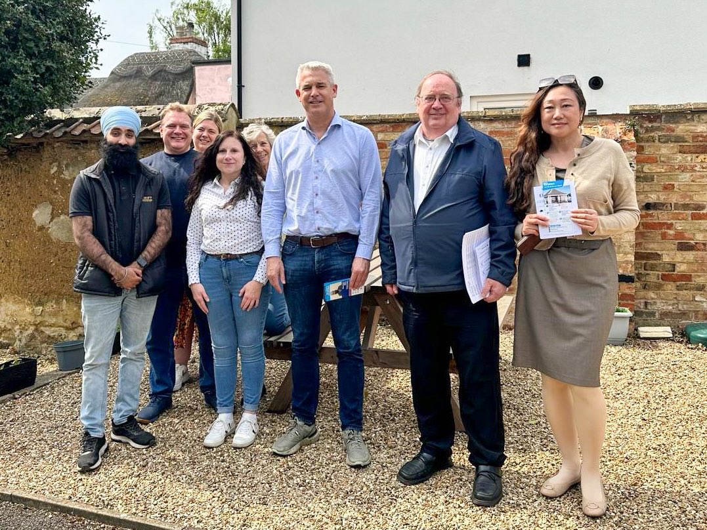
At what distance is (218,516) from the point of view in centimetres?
286

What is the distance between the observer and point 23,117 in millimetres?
5527

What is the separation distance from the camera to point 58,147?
18.7 ft

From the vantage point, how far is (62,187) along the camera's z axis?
5.74 metres

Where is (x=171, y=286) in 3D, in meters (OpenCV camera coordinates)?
(-1.27, 0.15, 4.01)

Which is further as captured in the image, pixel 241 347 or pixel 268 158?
pixel 268 158

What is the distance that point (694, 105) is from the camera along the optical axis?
556 centimetres

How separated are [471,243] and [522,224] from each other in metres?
0.26

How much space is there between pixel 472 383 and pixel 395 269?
0.71 metres

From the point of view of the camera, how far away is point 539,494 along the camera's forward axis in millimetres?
2951

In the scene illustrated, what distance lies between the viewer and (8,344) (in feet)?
20.0

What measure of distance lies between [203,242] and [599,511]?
2614 millimetres

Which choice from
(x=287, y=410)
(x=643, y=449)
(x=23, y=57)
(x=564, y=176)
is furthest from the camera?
(x=23, y=57)

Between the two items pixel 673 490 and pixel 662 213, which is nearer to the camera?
pixel 673 490

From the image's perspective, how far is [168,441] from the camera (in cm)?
371

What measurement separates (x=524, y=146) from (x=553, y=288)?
27.9 inches

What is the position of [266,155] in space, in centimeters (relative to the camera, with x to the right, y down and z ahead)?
(-65, -81, 426)

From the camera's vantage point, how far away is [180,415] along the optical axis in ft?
13.5

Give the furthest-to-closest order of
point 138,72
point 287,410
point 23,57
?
1. point 138,72
2. point 23,57
3. point 287,410

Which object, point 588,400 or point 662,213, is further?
point 662,213

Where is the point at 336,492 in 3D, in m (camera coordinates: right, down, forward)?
(-0.09, 1.21, 3.04)

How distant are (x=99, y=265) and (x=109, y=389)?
1836 millimetres

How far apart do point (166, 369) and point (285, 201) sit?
65.3 inches
